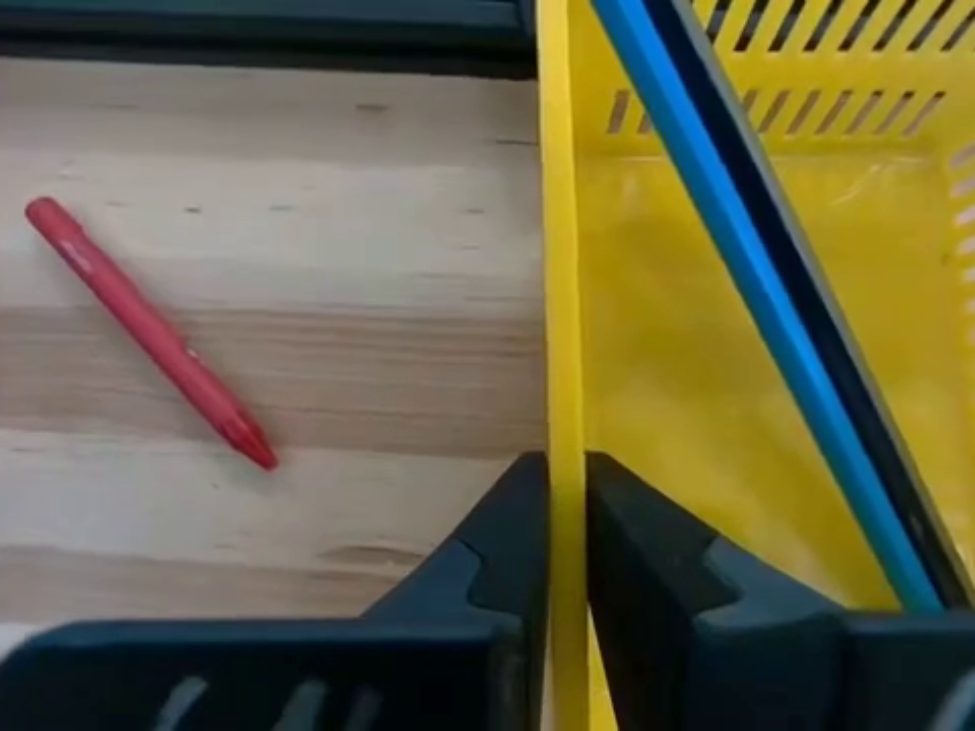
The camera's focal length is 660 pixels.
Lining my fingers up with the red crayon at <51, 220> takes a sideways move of five inches to the left.
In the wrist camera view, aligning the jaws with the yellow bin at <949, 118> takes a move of four inches to the right and two inches up.
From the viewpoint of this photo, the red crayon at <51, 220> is six inches away.
